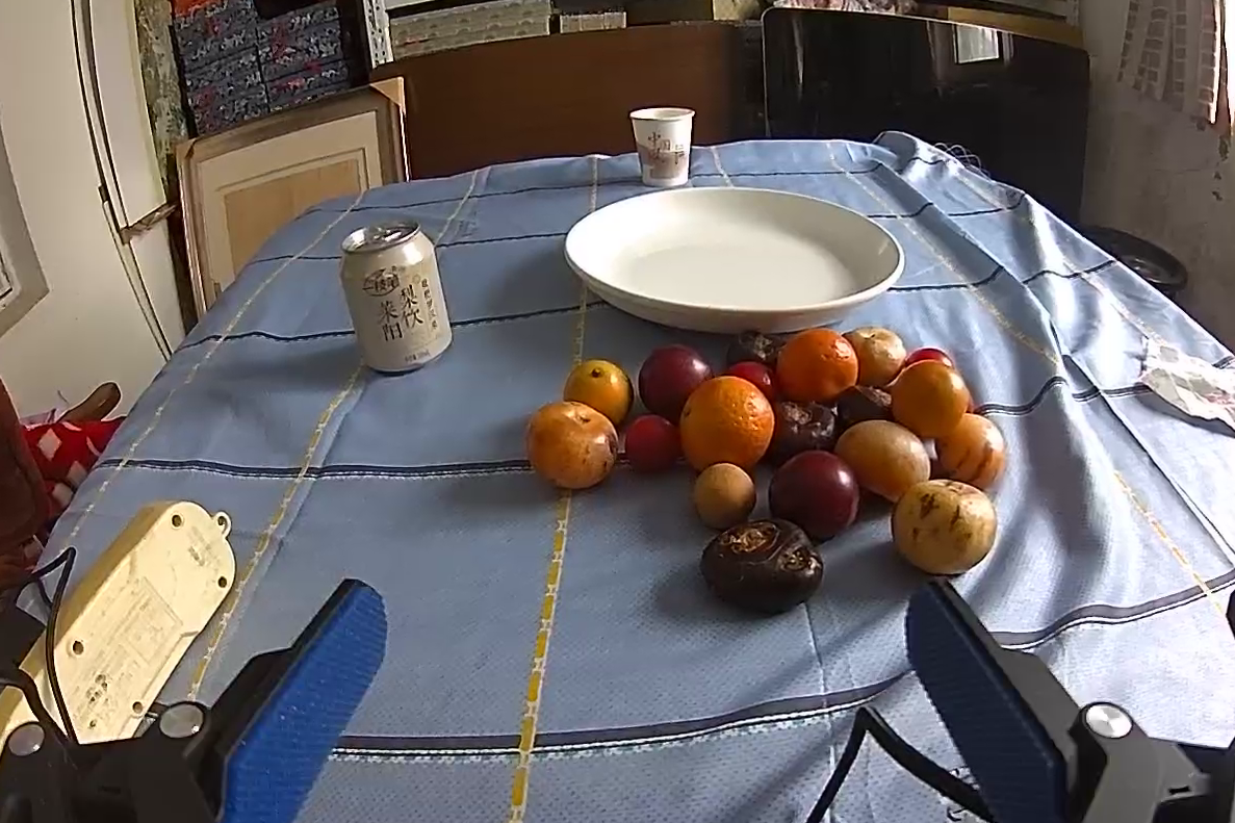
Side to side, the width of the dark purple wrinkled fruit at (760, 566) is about 42 mm.
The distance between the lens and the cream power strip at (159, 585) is 214 mm.
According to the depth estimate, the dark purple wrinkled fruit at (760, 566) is 233 mm from the camera.
